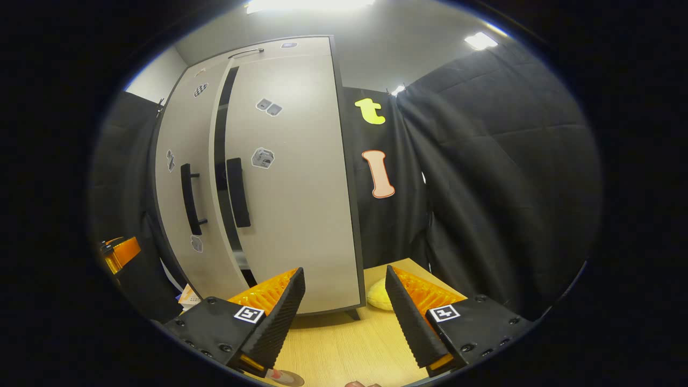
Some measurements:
pixel (373, 103) camera distance (m) ... 1.067
pixel (416, 242) depth (m) ... 0.965
pixel (328, 322) z distance from camera (m) ... 0.424
range to pixel (277, 88) (m) ... 0.293
sensor-to-pixel (465, 142) distance (m) ... 0.640
pixel (352, 196) or pixel (393, 163) farther away ... pixel (393, 163)
